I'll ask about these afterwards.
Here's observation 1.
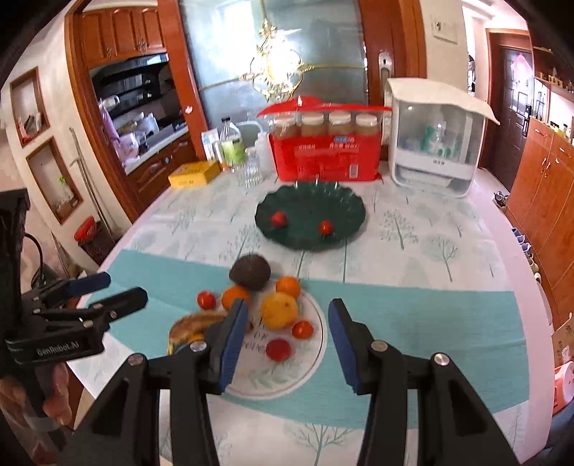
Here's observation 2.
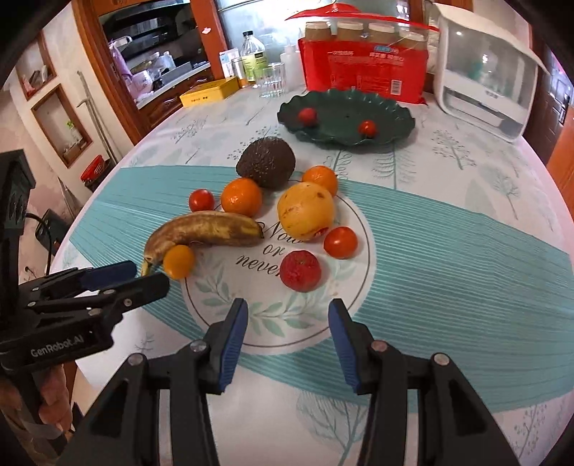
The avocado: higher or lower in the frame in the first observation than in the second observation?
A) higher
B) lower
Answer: B)
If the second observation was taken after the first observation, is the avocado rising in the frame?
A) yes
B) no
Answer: A)
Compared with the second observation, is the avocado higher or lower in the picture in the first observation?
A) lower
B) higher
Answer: A)
